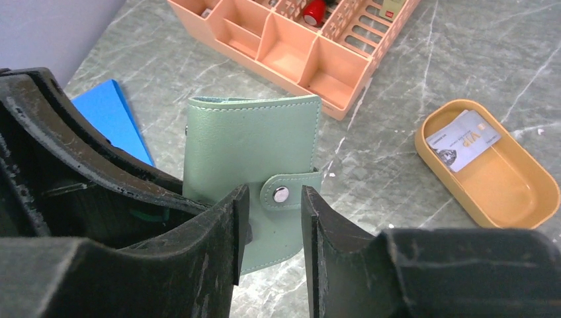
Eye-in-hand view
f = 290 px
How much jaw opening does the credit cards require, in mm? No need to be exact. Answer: 58 millimeters
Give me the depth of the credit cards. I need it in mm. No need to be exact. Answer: 402 millimeters
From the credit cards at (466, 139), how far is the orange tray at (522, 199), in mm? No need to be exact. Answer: 115 millimeters
